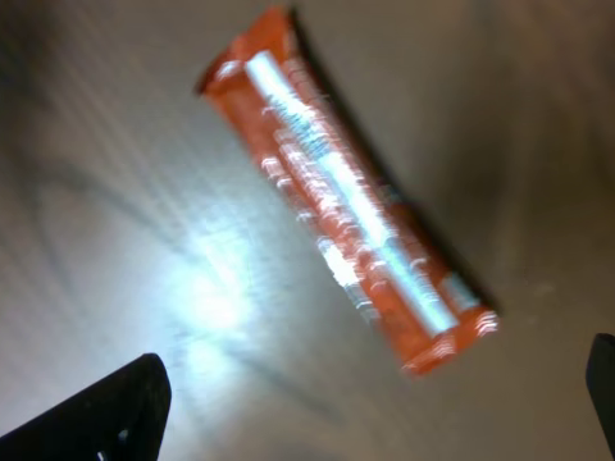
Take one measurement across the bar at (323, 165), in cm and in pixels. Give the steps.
Physical span ~ 17.9 cm
Endpoints: (237, 38), (454, 355)
Span in the image = sqrt((454 - 237)**2 + (355 - 38)**2) = 384 px
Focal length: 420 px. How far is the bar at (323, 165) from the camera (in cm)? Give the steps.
Distance from the camera = focal length * physical span / span in the image = 420 * 17.9 / 384 = 19.6 cm
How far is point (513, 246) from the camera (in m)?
0.201
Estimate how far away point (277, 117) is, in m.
0.184
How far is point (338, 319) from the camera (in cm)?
21.5
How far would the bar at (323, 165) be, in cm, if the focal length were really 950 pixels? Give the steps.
Distance from the camera = focal length * physical span / span in the image = 950 * 17.9 / 384 = 44.3 cm
